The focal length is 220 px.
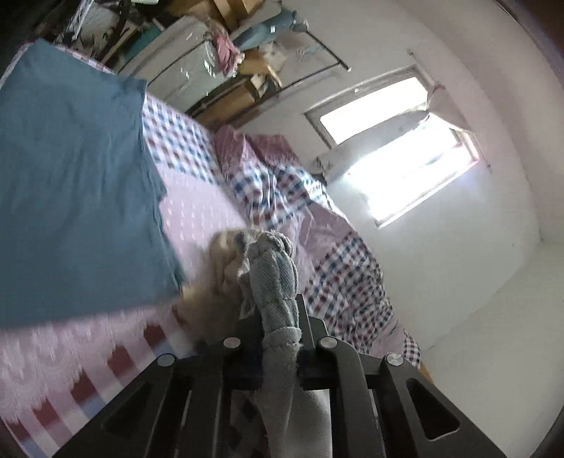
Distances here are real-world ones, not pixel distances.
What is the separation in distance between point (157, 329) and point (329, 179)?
127.5 centimetres

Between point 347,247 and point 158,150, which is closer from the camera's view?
point 158,150

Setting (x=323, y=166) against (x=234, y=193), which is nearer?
(x=234, y=193)

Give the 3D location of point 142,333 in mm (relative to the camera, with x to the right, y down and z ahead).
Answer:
(-126, 83, 163)

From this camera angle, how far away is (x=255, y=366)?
0.234ft

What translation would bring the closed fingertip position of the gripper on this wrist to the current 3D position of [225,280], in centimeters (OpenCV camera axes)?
(-8.4, 2.4, 21.4)

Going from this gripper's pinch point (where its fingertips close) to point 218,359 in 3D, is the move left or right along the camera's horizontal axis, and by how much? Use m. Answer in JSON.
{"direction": "left", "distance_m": 0.021}

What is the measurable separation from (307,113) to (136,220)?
4.976ft

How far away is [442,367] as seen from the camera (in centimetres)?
110.3

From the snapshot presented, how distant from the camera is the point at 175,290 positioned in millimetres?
214

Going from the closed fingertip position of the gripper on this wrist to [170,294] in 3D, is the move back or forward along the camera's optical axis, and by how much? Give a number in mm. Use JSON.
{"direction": "forward", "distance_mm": 76}

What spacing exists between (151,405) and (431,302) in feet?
6.08

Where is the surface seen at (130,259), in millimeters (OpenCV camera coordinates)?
(-141, 15, 174)

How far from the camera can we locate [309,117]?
1353mm

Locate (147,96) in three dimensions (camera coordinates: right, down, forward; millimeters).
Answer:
(-340, -390, 394)

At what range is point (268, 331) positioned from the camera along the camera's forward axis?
0.09m

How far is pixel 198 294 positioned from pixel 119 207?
0.476ft

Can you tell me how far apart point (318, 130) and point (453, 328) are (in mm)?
1972

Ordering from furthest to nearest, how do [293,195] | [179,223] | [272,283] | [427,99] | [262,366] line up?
[427,99] > [293,195] > [179,223] > [272,283] > [262,366]

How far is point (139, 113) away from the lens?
0.23m

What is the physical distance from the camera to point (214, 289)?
31.6cm

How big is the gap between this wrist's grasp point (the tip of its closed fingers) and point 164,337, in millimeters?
138

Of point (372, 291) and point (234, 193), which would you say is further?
point (372, 291)

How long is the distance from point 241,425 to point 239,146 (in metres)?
0.79

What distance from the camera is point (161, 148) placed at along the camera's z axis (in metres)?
0.38

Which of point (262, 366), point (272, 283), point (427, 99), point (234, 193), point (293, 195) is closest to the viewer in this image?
point (262, 366)

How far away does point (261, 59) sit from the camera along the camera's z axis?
94.5 cm
